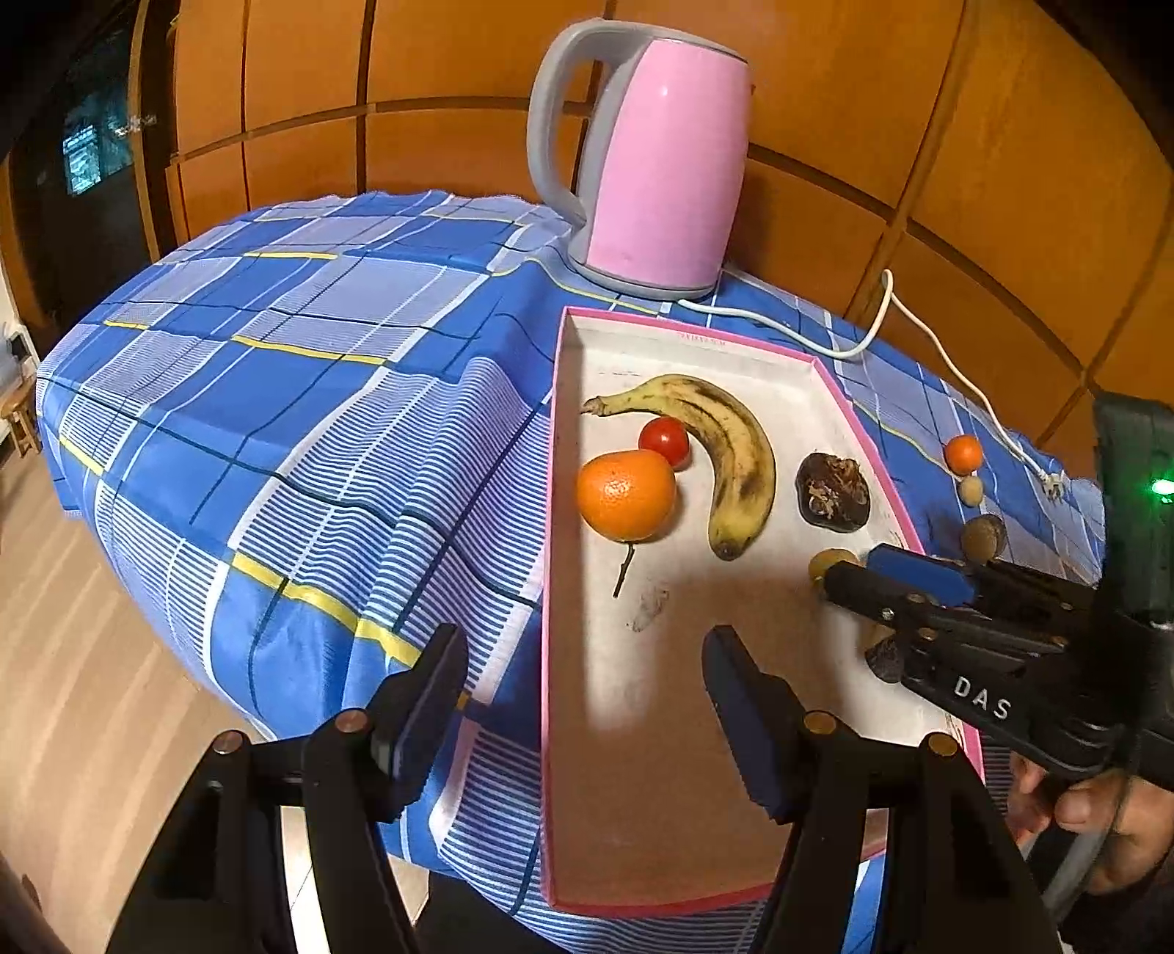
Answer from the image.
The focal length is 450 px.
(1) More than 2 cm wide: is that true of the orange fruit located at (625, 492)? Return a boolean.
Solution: true
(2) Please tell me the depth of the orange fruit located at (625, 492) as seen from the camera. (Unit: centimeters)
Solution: It's roughly 17.0 cm from the lens.
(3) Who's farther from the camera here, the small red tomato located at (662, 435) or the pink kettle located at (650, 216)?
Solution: It would be the pink kettle.
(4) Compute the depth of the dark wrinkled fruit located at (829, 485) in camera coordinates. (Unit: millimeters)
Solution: Maybe 208 mm.
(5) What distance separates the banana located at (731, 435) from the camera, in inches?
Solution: The depth is 8.5 in.
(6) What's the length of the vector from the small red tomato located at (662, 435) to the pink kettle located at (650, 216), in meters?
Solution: Straight line: 0.214 m.
